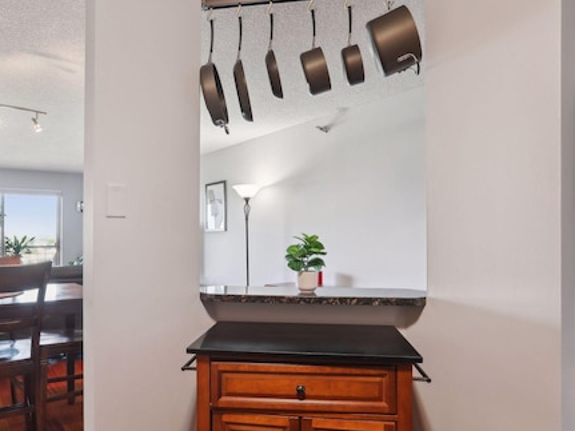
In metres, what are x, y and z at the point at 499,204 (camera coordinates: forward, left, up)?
(1.45, -0.67, 0.03)

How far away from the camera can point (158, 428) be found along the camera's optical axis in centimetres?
150

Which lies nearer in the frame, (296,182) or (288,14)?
(288,14)

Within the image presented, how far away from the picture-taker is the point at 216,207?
5799 millimetres

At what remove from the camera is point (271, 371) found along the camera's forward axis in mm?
1275

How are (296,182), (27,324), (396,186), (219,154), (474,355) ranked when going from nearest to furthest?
1. (474,355)
2. (27,324)
3. (396,186)
4. (296,182)
5. (219,154)

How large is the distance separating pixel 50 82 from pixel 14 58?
1.42 ft

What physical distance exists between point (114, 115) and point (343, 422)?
4.09 feet

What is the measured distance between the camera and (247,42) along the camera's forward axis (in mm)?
2630

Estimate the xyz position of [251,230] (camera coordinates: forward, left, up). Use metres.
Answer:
(5.19, 0.45, -0.18)

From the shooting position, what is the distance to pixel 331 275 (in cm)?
416

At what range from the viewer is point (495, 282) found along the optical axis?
1.45 m

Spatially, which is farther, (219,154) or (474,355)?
(219,154)

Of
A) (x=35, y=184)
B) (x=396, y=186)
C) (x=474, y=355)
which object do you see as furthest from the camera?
(x=35, y=184)

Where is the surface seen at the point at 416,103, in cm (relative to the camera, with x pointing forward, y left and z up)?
(352, -99, 86)

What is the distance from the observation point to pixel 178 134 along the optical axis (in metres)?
1.63

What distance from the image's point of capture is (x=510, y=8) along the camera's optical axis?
4.84 feet

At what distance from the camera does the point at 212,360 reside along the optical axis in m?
1.28

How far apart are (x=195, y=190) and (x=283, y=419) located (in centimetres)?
89

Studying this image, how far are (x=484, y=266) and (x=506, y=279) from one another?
76 millimetres

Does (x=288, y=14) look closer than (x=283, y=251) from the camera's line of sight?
Yes

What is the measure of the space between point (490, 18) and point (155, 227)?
1.33m

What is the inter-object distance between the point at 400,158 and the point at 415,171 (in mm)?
190
